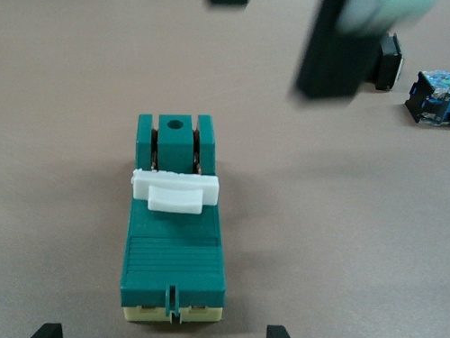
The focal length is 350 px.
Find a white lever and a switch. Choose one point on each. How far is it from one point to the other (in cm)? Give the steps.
White lever: at (174, 187), depth ≈ 15.2 cm
Switch: at (172, 235), depth ≈ 15.8 cm
Gap in the image plane ≈ 2.1 cm
Depth gap = 15.8 - 15.2 = 0.6 cm
Distance = sqrt(gap in the image plane^2 + depth gap^2) = sqrt(2.1^2 + 0.6^2) = 2.2 cm
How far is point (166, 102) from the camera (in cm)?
29.5
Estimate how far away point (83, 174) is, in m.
0.229
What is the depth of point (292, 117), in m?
0.285
